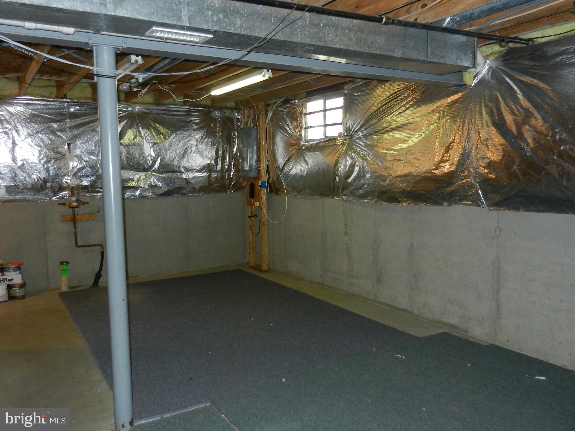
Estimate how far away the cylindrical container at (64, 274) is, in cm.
607.7
